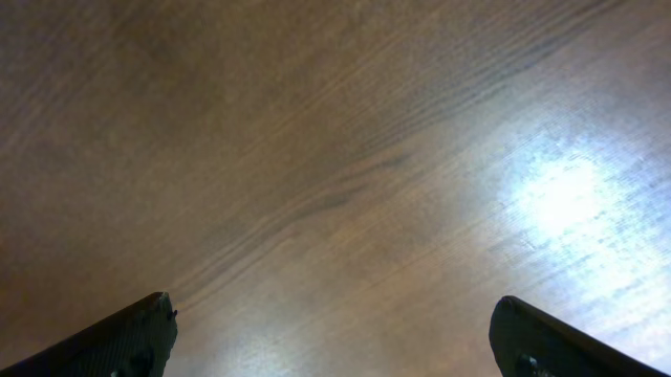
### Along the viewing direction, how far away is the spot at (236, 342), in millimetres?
301 millimetres or so.

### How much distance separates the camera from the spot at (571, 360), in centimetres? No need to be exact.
Somewhere near 6 centimetres.

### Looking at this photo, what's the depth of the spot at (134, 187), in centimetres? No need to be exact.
25 centimetres, roughly.

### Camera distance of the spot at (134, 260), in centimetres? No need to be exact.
Its depth is about 27 centimetres.

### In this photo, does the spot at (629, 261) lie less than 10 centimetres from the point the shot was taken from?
No

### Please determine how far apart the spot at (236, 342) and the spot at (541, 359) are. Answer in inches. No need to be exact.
Around 11 inches.

